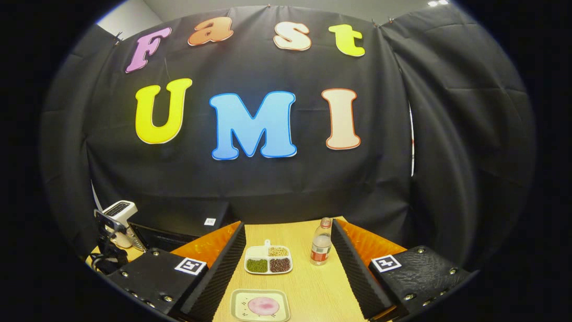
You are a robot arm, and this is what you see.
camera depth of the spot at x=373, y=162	719 mm.
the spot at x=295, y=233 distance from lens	650 mm.
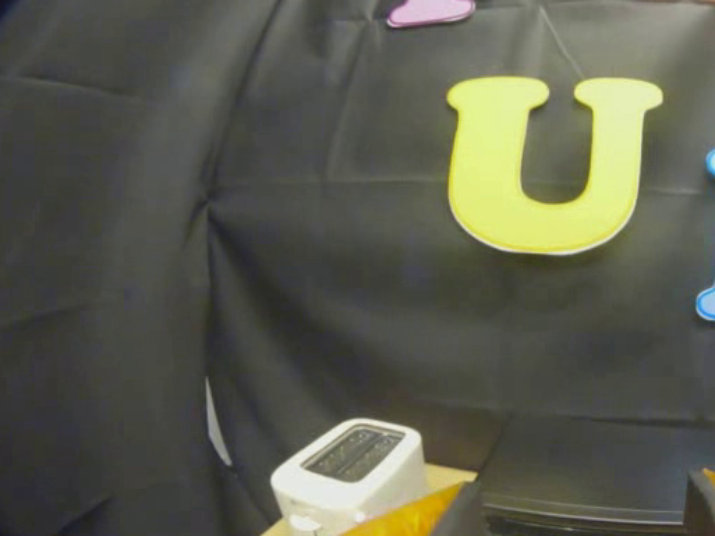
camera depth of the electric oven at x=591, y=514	316 mm.
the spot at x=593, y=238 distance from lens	599 mm.
